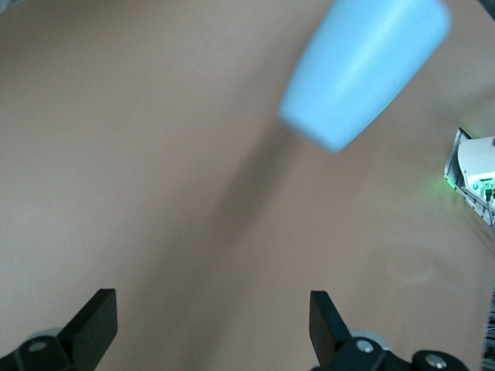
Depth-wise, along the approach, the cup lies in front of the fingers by 6.8 cm.
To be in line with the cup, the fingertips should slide 9.8 cm to the right.
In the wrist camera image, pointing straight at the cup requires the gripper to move up.
